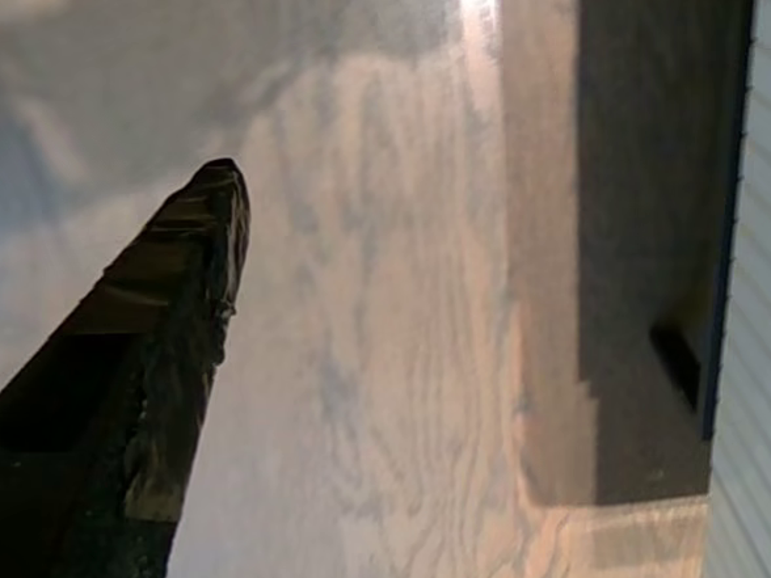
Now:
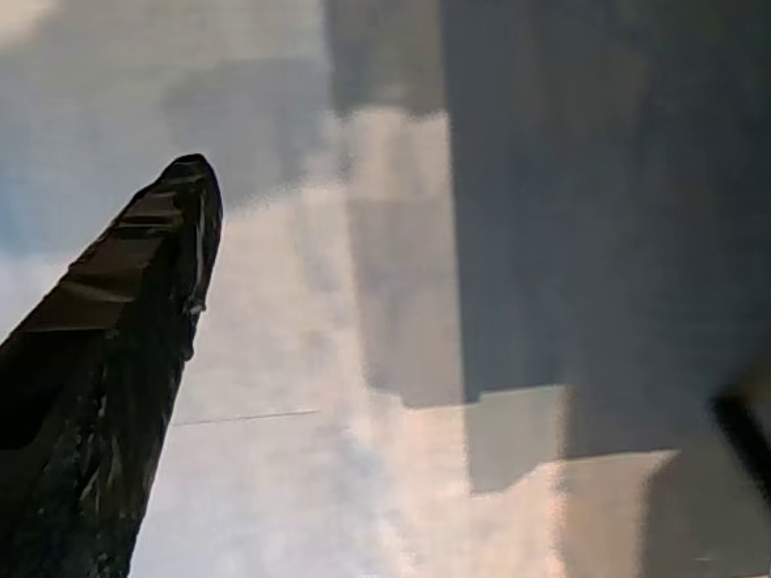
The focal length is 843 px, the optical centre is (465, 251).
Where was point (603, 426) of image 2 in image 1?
[555, 354]
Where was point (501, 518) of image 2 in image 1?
[469, 437]
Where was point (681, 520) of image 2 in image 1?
[629, 442]
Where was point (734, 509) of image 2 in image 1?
[677, 431]
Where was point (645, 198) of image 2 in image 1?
[581, 148]
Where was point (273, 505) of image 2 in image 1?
[269, 424]
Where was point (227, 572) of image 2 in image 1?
[231, 486]
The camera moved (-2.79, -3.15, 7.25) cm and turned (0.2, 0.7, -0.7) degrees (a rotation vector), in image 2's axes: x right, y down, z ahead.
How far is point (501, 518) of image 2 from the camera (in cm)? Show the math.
Match in image 1: (469, 437)
Lens distortion: small
With the camera's turn undone = (469, 437) rotated by (-0.2, -0.7, 0.7) degrees = (456, 440)
Disparity in y = 440 − 518 = -78 px
Pixels from centre = 440 − 251 = 189 px
Depth = (focal length × move down − pixels from centre × move ahead) ÷ disparity = (843 × (-3.15) − 189 × 7.25) ÷ (-78) = (-2655.45 − 1370.25) ÷ (-78) = -4025.7 ÷ (-78) = 51.6 cm
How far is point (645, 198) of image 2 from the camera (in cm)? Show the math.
Match in image 1: (581, 148)
Lens distortion: small
With the camera's turn undone = (581, 148) rotated by (-0.2, -0.7, 0.7) degrees = (572, 153)
Disparity in x = 572 − 645 = -73 px
Pixels from centre = 572 − 465 = 107 px
Depth = (focal length × move right − pixels from centre × move ahead) ÷ disparity = (843 × (-2.79) − 107 × 7.25) ÷ (-73) = (-2351.97 − 775.75) ÷ (-73) = -3127.72 ÷ (-73) = 42.8 cm
